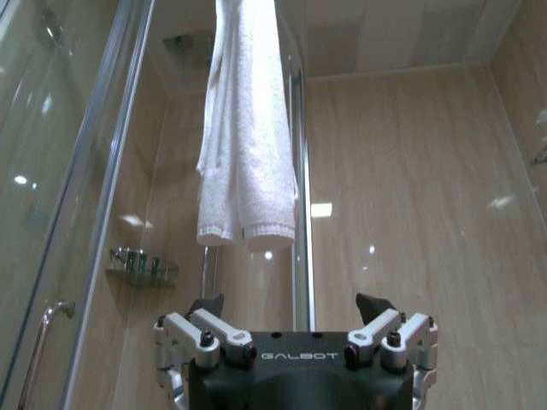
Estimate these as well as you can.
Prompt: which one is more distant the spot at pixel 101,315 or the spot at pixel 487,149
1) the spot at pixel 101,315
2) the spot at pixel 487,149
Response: 2

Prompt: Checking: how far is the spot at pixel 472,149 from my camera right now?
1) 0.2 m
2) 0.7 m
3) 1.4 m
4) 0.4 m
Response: 3

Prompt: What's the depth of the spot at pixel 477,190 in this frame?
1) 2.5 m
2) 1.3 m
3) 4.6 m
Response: 2

